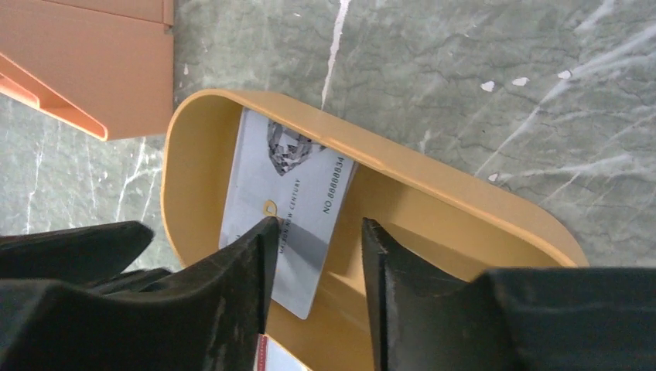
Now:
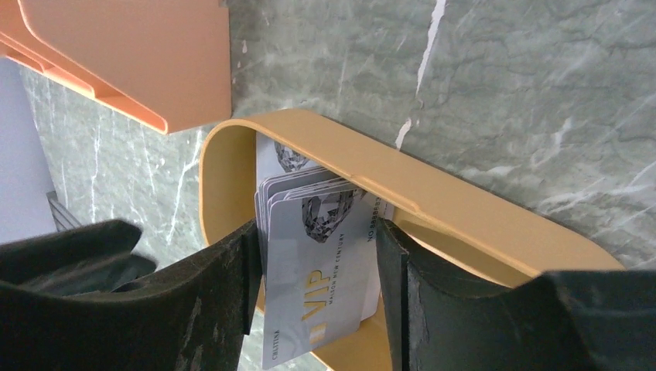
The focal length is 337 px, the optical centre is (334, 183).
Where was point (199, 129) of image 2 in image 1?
[141, 142]
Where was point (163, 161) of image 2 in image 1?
[106, 174]
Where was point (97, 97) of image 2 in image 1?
[42, 107]
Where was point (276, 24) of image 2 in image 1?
[213, 51]
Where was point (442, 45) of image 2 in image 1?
[338, 73]
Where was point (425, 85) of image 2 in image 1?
[327, 104]
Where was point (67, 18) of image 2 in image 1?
[16, 29]
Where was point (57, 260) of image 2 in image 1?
moved
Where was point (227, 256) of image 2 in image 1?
on the gripper
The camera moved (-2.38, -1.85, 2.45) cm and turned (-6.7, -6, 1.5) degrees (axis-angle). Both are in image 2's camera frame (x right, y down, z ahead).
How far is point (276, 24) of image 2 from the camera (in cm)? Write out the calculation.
Same point in image 1: (213, 51)
Lens distortion: small
With the camera's turn undone = (213, 51) rotated by (6.7, 6, -1.5) degrees = (242, 11)
Disparity in x = 242 − 276 = -34 px
Pixels from centre = 242 − 334 = -92 px
Depth = (focal length × move right − pixels from centre × move ahead) ÷ disparity = (337 × (-2.38) − (-92) × 2.45) ÷ (-34) = (-802.06 − (-225.4)) ÷ (-34) = -576.66 ÷ (-34) = 17.0 cm
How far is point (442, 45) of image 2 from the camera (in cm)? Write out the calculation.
Same point in image 1: (338, 73)
Lens distortion: small
With the camera's turn undone = (338, 73) rotated by (6.7, 6, -1.5) degrees = (371, 26)
Disparity in x = 371 − 442 = -71 px
Pixels from centre = 371 − 334 = 37 px
Depth = (focal length × move right − pixels from centre × move ahead) ÷ disparity = (337 × (-2.38) − 37 × 2.45) ÷ (-71) = (-802.06 − 90.65) ÷ (-71) = -892.71 ÷ (-71) = 12.6 cm
